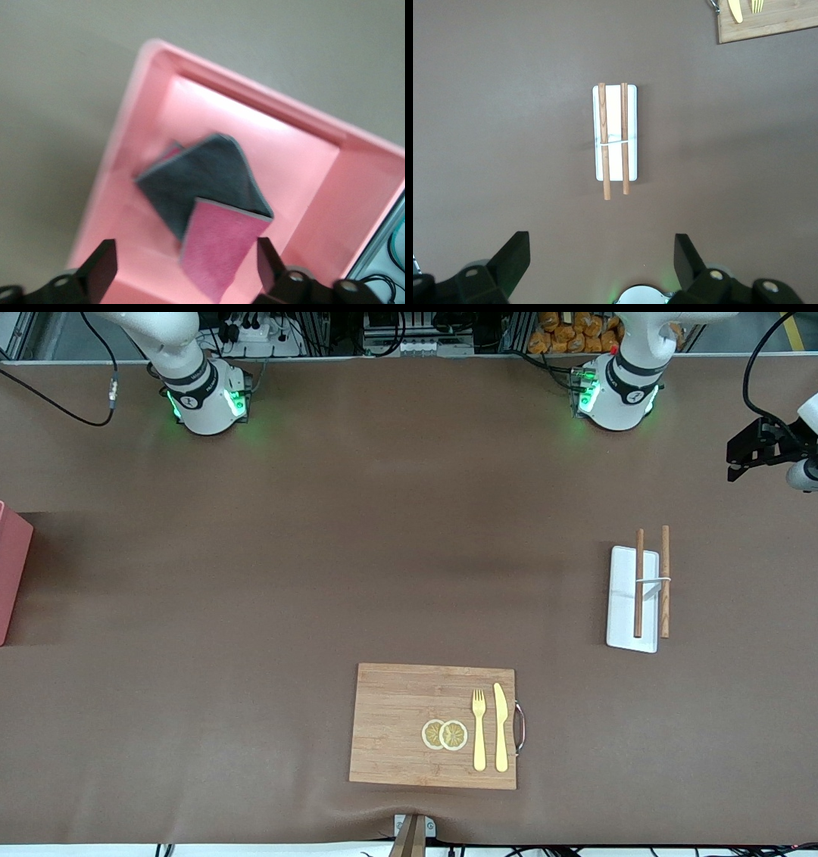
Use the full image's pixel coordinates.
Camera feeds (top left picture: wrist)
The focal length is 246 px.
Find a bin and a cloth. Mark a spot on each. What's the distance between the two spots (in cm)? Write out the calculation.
Bin: pixel (142, 146), depth ≈ 30.4 cm
Cloth: pixel (208, 209), depth ≈ 30.2 cm
Difference in the image plane ≈ 11.3 cm
Depth difference = 30.4 - 30.2 = 0.2 cm
Total distance = √(difference in the image plane² + depth difference²) = √(11.3² + 0.2²) = 11.3 cm
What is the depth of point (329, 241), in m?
0.277
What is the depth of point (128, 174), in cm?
30.5
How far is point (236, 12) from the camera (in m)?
0.277
